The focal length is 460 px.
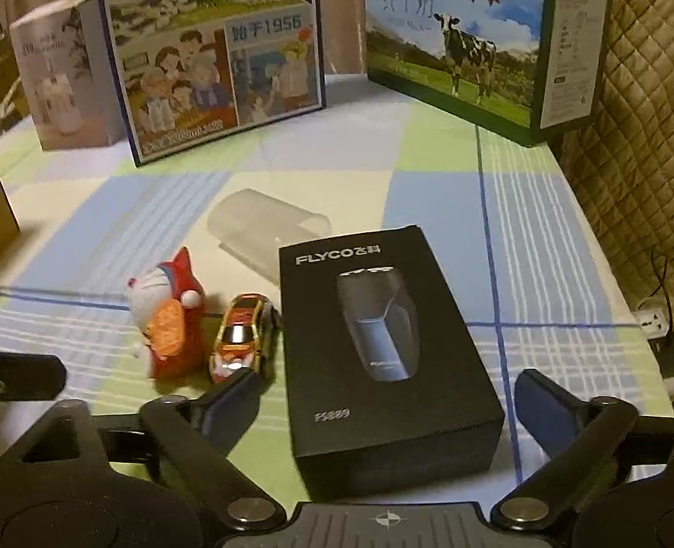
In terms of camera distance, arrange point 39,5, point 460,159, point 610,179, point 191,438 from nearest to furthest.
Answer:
point 191,438 < point 460,159 < point 610,179 < point 39,5

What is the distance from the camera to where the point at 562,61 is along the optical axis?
0.363 m

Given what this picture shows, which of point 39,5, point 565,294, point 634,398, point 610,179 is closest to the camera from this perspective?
point 634,398

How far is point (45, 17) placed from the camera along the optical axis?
1.287ft

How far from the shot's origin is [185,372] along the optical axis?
0.769 feet

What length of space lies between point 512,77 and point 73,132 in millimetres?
505

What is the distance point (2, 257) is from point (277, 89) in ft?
1.083

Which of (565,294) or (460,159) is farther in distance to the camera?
(460,159)

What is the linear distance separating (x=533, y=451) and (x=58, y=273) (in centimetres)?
34.8

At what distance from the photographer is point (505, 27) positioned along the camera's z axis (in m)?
0.362

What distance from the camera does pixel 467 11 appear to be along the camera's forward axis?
38.9 centimetres

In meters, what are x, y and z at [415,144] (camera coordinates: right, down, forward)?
(0.073, -0.123, 0.427)

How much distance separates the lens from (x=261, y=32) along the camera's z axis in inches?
16.66

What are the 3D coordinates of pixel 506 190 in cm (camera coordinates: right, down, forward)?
(13.6, -6.8, 35.3)

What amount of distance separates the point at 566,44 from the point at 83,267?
458mm

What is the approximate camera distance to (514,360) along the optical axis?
0.752 ft

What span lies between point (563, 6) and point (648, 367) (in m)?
0.312

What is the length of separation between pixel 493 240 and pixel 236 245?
0.575 ft

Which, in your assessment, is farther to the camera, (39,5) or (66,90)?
(39,5)

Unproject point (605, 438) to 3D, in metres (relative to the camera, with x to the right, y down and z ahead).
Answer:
(0.048, 0.030, 0.070)

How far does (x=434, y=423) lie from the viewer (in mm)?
158

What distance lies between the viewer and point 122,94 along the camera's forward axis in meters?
0.393

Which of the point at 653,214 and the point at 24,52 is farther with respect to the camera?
the point at 653,214
